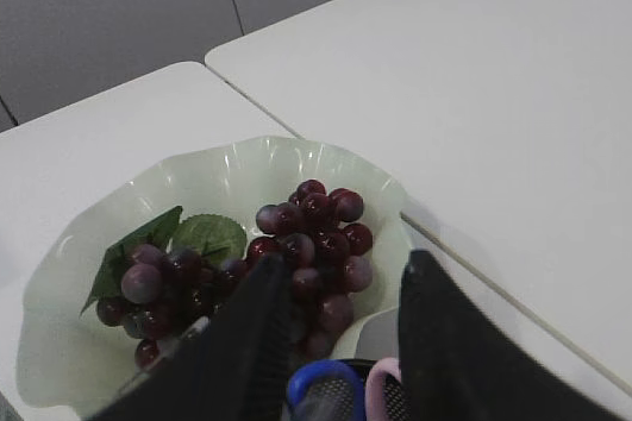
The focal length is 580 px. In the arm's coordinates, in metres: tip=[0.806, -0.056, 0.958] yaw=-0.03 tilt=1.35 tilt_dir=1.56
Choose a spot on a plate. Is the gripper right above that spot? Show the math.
Plate: at (69, 277)
Where the gripper would land: below the picture
Gap right in the picture ~ -0.172 m
Gap up in the picture ~ 0.151 m
Picture right, in the arm's axes = (cos(yaw), sin(yaw)) = (cos(-0.03), sin(-0.03)) = (1.000, -0.030)
Picture up, in the arm's axes = (-sin(yaw), cos(yaw)) = (0.030, 1.000)
Move = gap right * picture right + gap up * picture up = -0.172 * (1.000, -0.030) + 0.151 * (0.030, 1.000) = (-0.167, 0.156) m
New position = tip + move = (0.806, -0.056) + (-0.167, 0.156) = (0.639, 0.100) m
Distance to move = sqrt((-0.167)**2 + 0.156**2) = 0.229 m
Lined up (within 0.02 m)? 0.229 >= 0.02, so no
